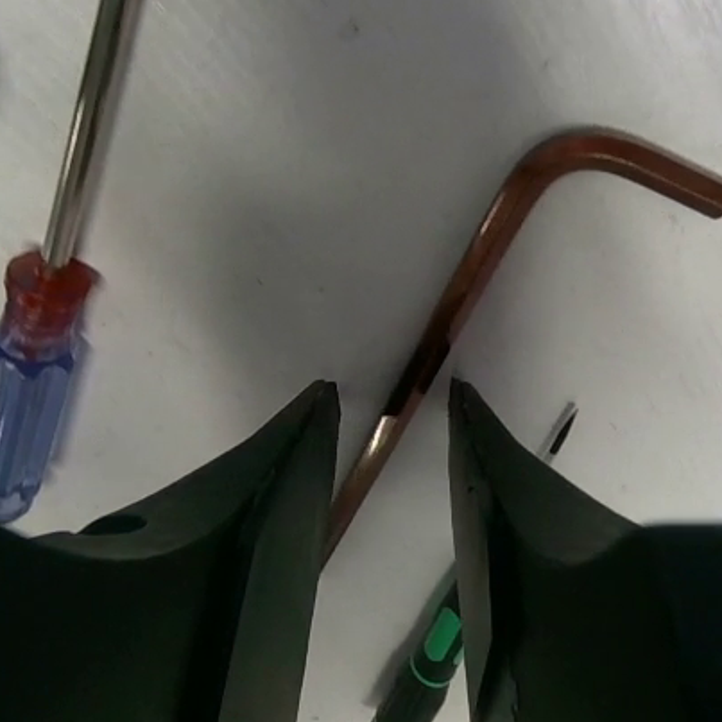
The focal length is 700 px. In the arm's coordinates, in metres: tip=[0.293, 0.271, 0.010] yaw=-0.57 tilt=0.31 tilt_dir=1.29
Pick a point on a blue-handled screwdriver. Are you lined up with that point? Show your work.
Blue-handled screwdriver: at (36, 335)
Going straight down, the gripper lands at: (391, 396)
Offset right in the image ≈ -0.068 m
Offset up in the image ≈ 0.018 m
Image right, in the arm's axes = (cos(yaw), sin(yaw)) = (cos(-0.57), sin(-0.57)) = (0.842, -0.540)
Image up, in the arm's axes = (-sin(yaw), cos(yaw)) = (0.540, 0.842)
Move = offset right × image right + offset up × image up = -0.068 × (0.842, -0.540) + 0.018 × (0.540, 0.842) = (-0.048, 0.052) m
Goal = tip + move = (0.293, 0.271) + (-0.048, 0.052) = (0.245, 0.323) m
Distance to move = √((-0.048)² + 0.052²) = 0.071 m
Lined up (within 0.02 m)? 0.071 ≥ 0.02, so no
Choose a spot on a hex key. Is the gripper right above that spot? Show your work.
Hex key: at (610, 151)
Going straight down, the gripper lands at: (391, 396)
Offset right in the image ≈ 0.037 m
Offset up in the image ≈ 0.057 m
Image right, in the arm's axes = (cos(yaw), sin(yaw)) = (cos(-0.57), sin(-0.57)) = (0.842, -0.540)
Image up, in the arm's axes = (-sin(yaw), cos(yaw)) = (0.540, 0.842)
Move = offset right × image right + offset up × image up = 0.037 × (0.842, -0.540) + 0.057 × (0.540, 0.842) = (0.062, 0.028) m
Goal = tip + move = (0.293, 0.271) + (0.062, 0.028) = (0.355, 0.299) m
Distance to move = √(0.062² + 0.028²) = 0.068 m
Lined up (within 0.02 m)? 0.068 ≥ 0.02, so no
